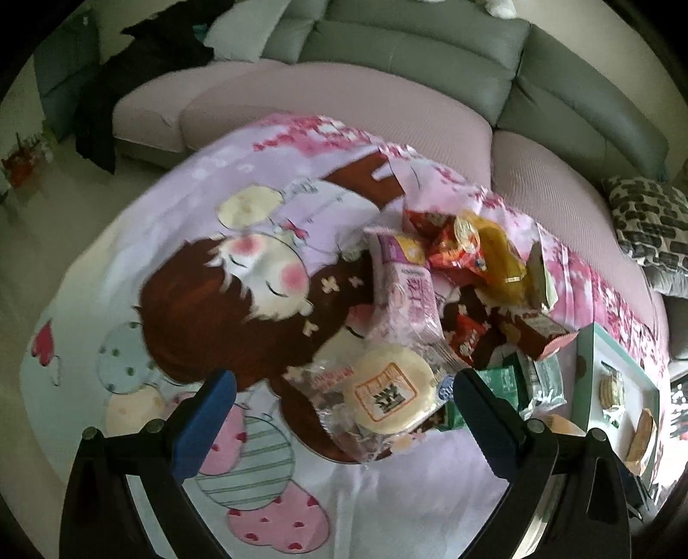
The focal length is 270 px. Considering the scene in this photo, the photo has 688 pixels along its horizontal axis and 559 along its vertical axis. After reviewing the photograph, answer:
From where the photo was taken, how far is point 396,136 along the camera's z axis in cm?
38.2

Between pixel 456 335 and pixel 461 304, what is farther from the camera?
pixel 461 304

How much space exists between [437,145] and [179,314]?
467 mm

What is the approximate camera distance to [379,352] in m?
0.15

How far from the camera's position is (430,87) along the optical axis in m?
0.63

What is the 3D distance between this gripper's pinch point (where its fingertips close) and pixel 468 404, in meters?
0.07

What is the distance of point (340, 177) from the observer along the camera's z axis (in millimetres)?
274

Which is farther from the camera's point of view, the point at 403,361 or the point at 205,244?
the point at 205,244

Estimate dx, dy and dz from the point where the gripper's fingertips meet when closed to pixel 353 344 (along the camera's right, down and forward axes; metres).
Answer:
(0.008, 0.001, 0.063)

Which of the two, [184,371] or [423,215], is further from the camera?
[423,215]

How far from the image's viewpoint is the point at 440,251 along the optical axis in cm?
19.7

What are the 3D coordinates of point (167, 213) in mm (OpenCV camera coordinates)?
(-182, -86, 221)

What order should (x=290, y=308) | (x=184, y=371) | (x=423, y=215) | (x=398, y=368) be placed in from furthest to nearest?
1. (x=423, y=215)
2. (x=290, y=308)
3. (x=184, y=371)
4. (x=398, y=368)

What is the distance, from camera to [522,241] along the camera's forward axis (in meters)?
0.28

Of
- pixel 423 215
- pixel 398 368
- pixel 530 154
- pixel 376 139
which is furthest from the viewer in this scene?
pixel 530 154

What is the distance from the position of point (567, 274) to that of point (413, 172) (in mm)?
261

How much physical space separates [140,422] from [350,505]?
0.520 feet

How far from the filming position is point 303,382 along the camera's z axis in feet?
0.57

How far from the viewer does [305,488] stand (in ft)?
0.45

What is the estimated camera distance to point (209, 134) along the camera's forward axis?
491 millimetres

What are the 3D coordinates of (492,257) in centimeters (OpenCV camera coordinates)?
(14.0, -3.6, 21.8)

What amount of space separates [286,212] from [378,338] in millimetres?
143

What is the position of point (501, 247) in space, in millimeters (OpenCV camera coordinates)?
(150, -46, 215)

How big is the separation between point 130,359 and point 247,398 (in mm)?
101

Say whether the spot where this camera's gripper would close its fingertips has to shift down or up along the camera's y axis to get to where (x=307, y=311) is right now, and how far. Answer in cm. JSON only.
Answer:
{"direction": "up", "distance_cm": 2.3}

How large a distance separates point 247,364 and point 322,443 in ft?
0.25

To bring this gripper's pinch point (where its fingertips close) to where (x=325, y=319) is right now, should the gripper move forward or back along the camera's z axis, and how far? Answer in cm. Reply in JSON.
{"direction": "forward", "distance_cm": 7.0}
